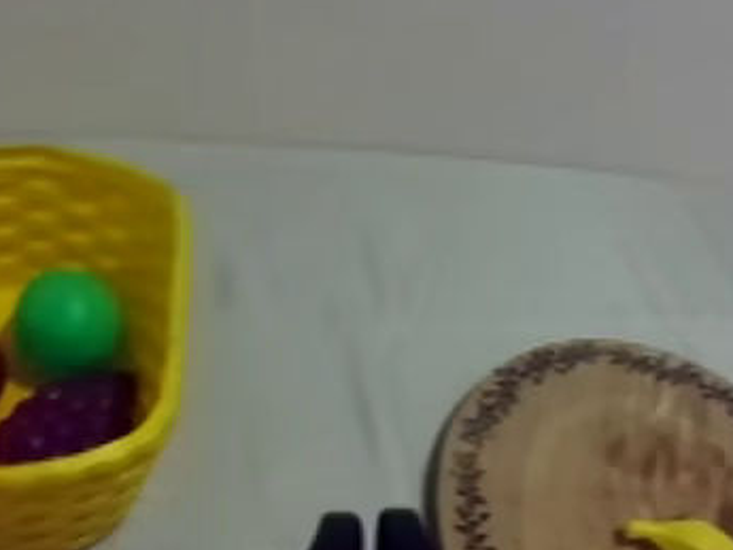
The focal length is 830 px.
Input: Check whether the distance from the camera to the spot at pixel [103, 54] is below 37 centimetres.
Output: no
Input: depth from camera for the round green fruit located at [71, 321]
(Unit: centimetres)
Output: About 47.1 centimetres from the camera.
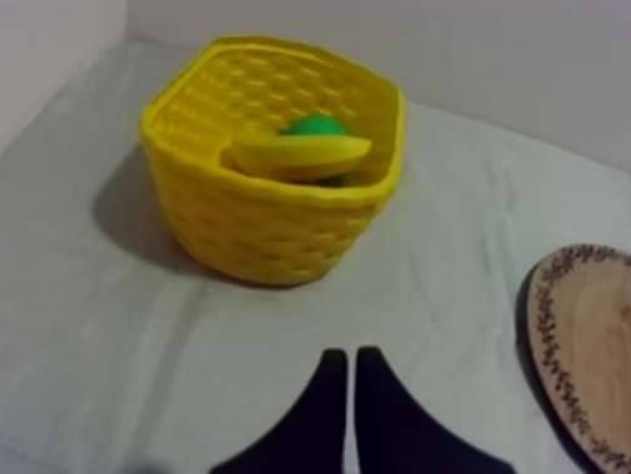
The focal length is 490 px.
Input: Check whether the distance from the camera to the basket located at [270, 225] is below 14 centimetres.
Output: no
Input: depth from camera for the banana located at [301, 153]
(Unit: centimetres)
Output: About 40.2 centimetres from the camera.
